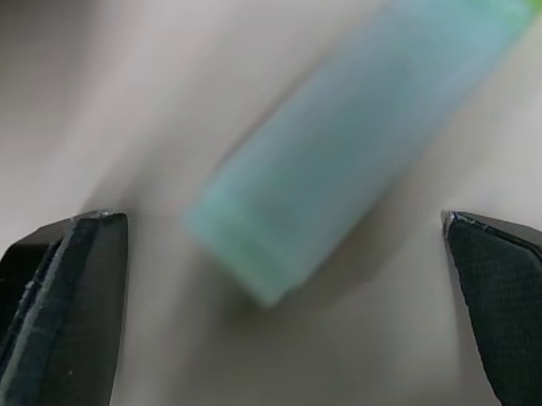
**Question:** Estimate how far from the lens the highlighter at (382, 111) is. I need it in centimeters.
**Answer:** Somewhere near 9.5 centimeters.

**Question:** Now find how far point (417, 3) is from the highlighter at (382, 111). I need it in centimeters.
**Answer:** About 2.3 centimeters.

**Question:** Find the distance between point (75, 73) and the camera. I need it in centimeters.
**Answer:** It's about 10.5 centimeters away.

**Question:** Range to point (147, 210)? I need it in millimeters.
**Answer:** It's 99 millimeters away.

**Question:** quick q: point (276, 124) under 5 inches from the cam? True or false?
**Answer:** True

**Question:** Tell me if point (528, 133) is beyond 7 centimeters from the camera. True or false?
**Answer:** True

